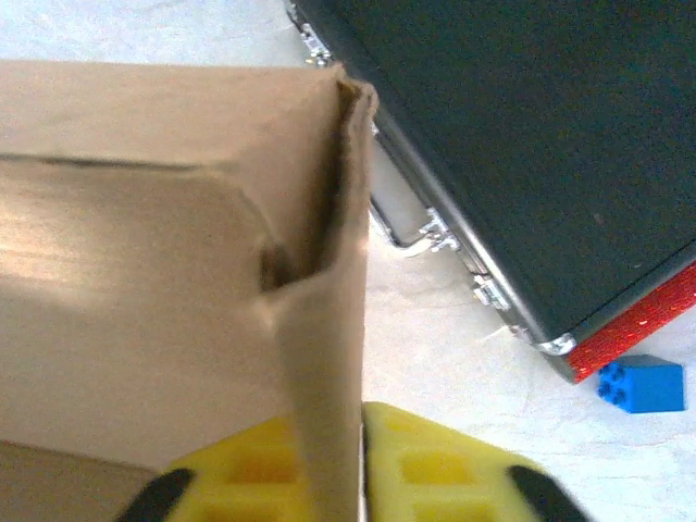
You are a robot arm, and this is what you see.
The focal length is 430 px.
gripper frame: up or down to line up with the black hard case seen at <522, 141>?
To aim directly at the black hard case seen at <522, 141>, the end effector must shift, in its own frame, up.

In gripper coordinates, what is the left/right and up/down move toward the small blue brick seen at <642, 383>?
Aligning the claw with the small blue brick seen at <642, 383> in the gripper's frame takes 20.1 cm to the right and 12.8 cm down.

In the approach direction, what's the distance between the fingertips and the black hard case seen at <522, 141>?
The black hard case seen at <522, 141> is 18.7 cm ahead.

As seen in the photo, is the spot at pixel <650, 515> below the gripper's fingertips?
Yes.

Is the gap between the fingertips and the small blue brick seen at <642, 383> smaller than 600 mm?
yes

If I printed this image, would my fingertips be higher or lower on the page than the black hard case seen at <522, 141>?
The fingertips are lower in the image.

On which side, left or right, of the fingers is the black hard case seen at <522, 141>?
From what I can see, right.

